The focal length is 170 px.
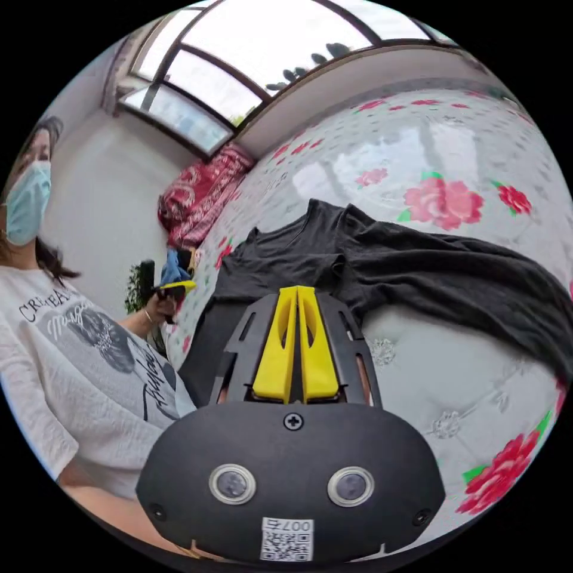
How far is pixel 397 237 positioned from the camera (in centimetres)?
20.3

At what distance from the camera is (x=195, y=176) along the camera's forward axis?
3.485 ft

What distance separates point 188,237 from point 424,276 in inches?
54.00

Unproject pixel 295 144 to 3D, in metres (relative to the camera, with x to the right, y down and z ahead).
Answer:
(0.049, -0.976, 0.834)

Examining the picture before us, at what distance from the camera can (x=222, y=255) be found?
25.83 inches

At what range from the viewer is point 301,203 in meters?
0.425

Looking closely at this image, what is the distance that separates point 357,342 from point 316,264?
7.76 inches

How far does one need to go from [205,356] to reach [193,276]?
24.00 inches

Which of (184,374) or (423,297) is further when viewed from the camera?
(184,374)

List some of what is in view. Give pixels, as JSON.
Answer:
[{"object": "window", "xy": [268, 36]}]

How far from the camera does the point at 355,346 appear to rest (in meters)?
0.073

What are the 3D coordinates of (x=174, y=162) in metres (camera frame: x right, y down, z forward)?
(-1.185, -1.366, 1.168)

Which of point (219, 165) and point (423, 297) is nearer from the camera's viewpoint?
point (423, 297)

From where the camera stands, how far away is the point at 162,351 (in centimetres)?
115.5

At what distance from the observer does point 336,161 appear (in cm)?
42.1

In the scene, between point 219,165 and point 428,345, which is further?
point 219,165

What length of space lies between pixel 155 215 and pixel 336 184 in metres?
1.697

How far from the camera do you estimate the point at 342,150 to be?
434mm
